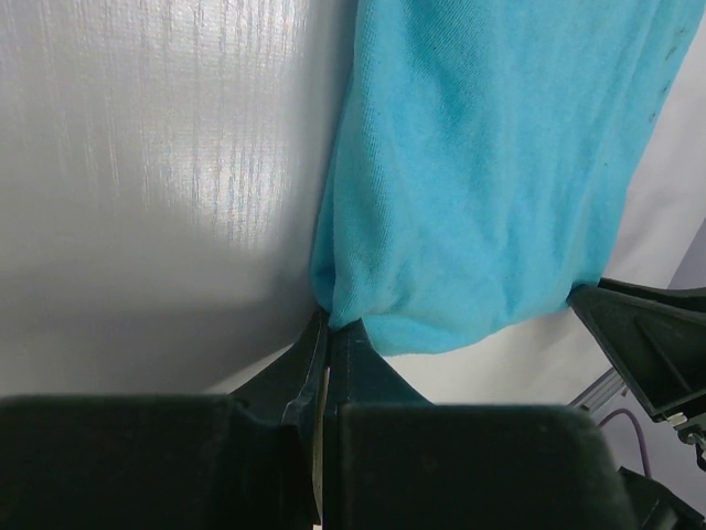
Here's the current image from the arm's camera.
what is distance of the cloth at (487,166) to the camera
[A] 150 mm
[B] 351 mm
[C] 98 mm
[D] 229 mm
A
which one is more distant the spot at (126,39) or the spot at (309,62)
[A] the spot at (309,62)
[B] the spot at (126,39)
A
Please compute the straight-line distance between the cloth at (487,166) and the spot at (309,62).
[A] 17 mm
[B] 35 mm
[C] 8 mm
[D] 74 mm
D
